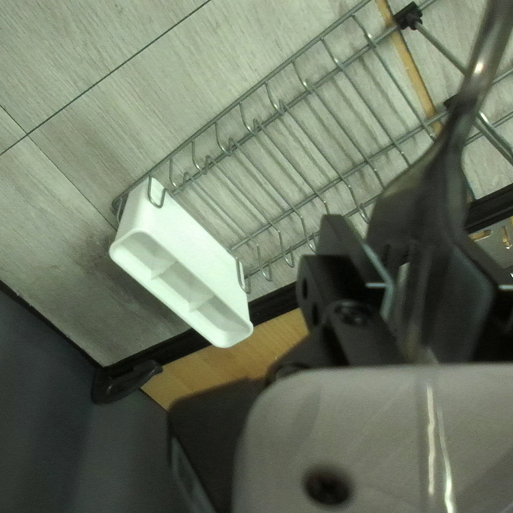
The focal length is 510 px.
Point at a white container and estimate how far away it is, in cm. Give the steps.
Position in the image: (164, 250)
Endpoints: (124, 209), (249, 334)
Size in the image = √((249 - 124)² + (334 - 209)²) = 177 px
Real size ≈ 16.3 cm
Distance = focal length · real size / size in the image = 510 · 16.3 / 177 = 47.0 cm
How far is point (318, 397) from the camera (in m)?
0.077
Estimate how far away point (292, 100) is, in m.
0.439
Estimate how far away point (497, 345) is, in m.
0.117
